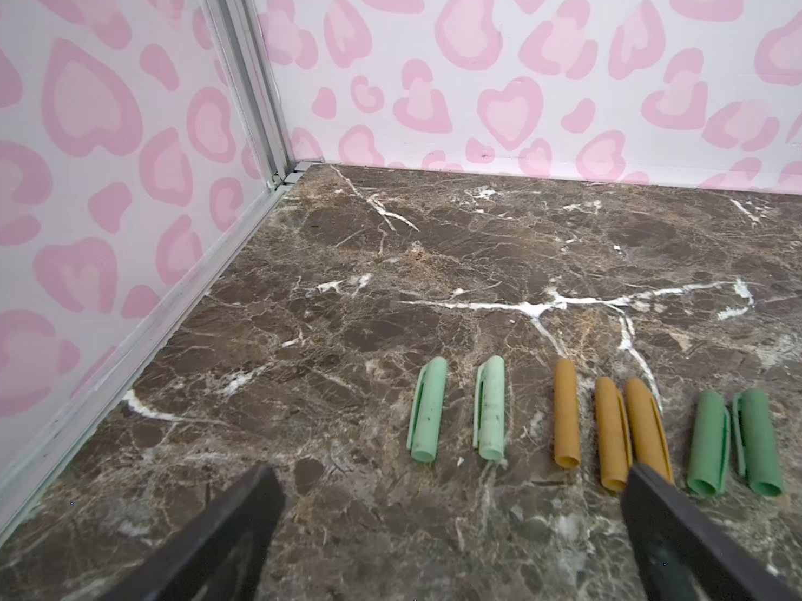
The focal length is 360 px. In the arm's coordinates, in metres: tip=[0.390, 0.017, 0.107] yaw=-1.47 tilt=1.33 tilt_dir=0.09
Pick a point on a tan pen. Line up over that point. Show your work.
Tan pen: pixel (613, 428)
Spot straight below the gripper: (444, 582)
Gap right in the picture ≈ 0.093 m
Gap up in the picture ≈ 0.060 m
Picture right, in the arm's axes = (cos(yaw), sin(yaw)) = (cos(-1.47), sin(-1.47)) = (0.101, -0.995)
Picture up, in the arm's axes = (-sin(yaw), cos(yaw)) = (0.995, 0.101)
Move = gap right × picture right + gap up × picture up = 0.093 × (0.101, -0.995) + 0.060 × (0.995, 0.101) = (0.069, -0.086) m
New position = tip + move = (0.390, 0.017) + (0.069, -0.086) = (0.459, -0.069) m
Length of the move = √(0.069² + (-0.086)²) = 0.110 m
Lined up already (within 0.02 m)? 0.110 ≥ 0.02, so no
